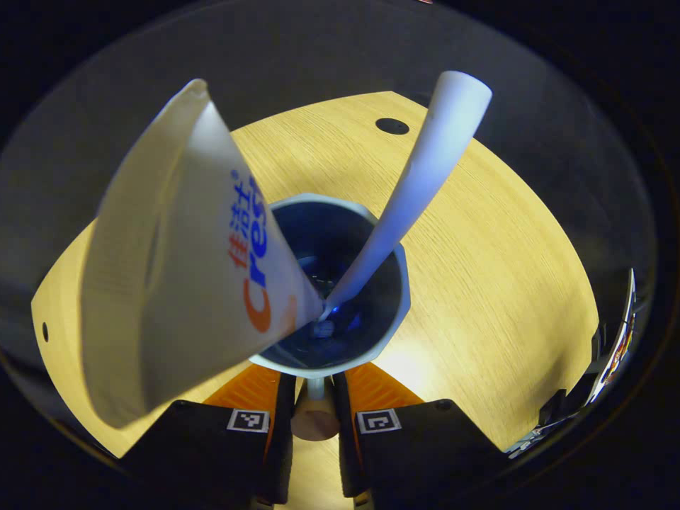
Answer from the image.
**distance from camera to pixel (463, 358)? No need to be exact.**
About 22 centimetres from the camera.

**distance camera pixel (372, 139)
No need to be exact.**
About 31 centimetres.

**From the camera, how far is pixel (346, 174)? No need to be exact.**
Looks like 30 centimetres.

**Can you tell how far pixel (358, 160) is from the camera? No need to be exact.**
Close to 30 centimetres.

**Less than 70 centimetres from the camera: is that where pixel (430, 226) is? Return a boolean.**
True

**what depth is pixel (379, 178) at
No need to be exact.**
Depth: 30 centimetres.

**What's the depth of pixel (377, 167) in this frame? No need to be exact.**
Roughly 30 centimetres.

